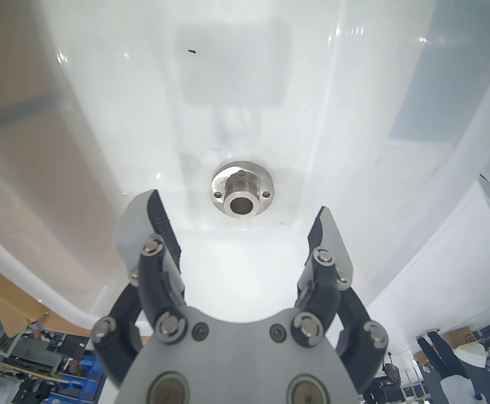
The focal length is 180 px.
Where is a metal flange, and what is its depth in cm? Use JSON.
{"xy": [242, 188], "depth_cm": 14.0}
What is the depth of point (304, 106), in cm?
12.2
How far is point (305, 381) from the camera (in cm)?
4.8
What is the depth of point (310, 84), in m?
0.114
